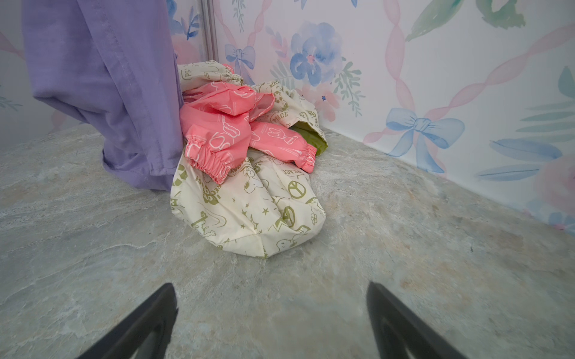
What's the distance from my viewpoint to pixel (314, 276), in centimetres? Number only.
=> 27.4
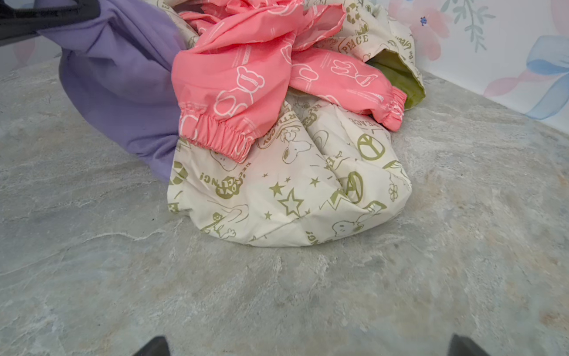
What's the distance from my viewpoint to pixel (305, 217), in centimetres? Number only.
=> 24.9
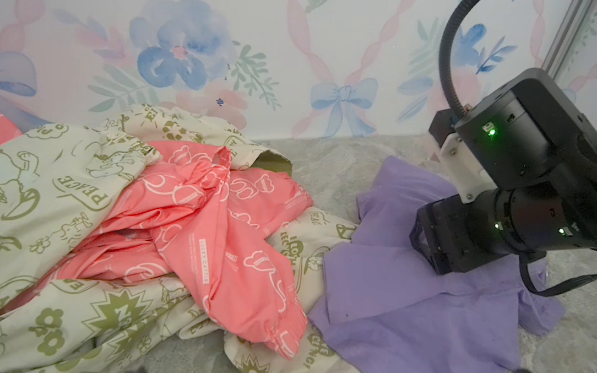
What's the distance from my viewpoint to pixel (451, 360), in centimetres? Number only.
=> 37.1
